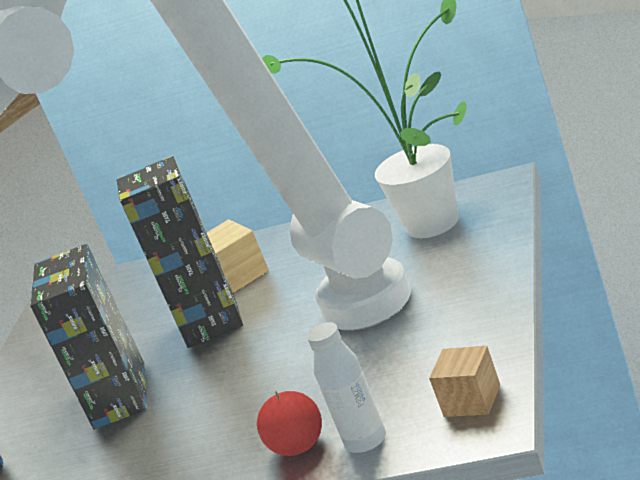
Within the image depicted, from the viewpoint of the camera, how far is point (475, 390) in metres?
1.326

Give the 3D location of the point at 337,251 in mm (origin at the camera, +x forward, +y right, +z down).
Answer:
(1500, 19, 12)

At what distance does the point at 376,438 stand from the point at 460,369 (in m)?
0.106

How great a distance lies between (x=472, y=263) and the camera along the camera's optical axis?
1595 millimetres

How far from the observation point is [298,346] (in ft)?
5.140

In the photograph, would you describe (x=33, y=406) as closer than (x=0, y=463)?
No

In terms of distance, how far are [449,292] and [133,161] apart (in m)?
0.752

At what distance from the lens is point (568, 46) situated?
4.281 m

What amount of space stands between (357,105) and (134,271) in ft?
1.385

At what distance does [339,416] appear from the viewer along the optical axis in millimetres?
1337

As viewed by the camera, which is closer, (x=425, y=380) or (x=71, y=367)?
(x=425, y=380)

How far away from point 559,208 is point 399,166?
49.2 centimetres

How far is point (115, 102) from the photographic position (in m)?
2.102

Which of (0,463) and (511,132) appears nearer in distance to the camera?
(0,463)

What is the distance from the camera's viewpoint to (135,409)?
1557 millimetres

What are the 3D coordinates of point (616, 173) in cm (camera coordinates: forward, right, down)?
(348.1, 73.5, -16.5)

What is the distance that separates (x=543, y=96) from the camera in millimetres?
2008
